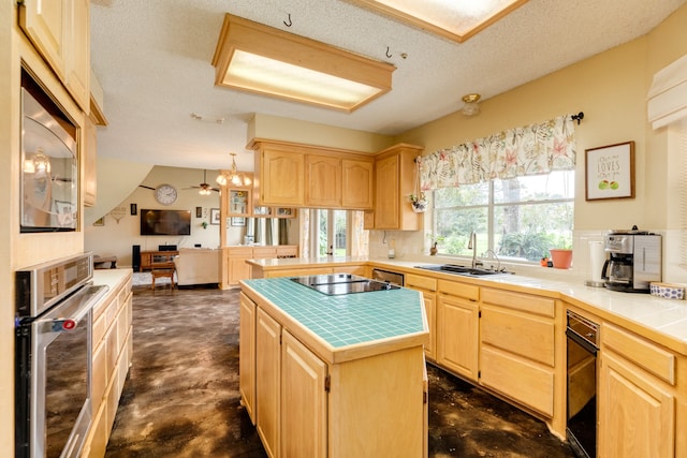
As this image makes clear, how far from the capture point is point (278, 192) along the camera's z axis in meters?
3.62

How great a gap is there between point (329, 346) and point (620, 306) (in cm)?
154

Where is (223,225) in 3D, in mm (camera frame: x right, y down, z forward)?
(-2406, -65, 6559)

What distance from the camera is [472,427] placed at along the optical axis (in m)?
2.05

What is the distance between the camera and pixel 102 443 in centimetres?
165

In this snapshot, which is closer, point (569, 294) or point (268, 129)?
point (569, 294)

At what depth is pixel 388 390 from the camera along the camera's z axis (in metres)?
1.13

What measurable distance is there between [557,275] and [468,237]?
1017mm

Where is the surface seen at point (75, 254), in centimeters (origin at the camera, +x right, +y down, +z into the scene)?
(-99, 9, 120)

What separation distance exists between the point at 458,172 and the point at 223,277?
16.3 ft

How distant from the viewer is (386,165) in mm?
4051

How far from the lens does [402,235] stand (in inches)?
165

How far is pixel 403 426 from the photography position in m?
1.16

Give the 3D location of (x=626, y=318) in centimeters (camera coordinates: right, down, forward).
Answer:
(123, 39, 142)

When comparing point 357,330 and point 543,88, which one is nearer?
point 357,330

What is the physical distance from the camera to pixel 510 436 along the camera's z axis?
6.47 ft

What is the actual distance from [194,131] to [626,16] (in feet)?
14.0

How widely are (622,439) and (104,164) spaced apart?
7.22 metres

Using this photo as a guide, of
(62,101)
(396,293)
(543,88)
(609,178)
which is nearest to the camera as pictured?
(62,101)

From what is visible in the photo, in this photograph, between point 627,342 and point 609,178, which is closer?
point 627,342

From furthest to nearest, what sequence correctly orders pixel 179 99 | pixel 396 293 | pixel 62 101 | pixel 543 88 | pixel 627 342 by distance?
pixel 179 99 → pixel 543 88 → pixel 396 293 → pixel 627 342 → pixel 62 101

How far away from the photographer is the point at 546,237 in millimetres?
2768

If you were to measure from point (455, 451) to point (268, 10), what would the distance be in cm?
270
